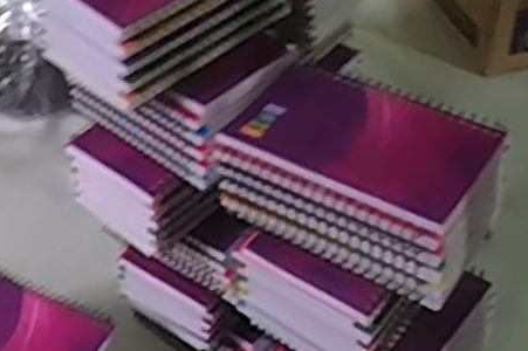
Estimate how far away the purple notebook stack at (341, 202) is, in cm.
45.7
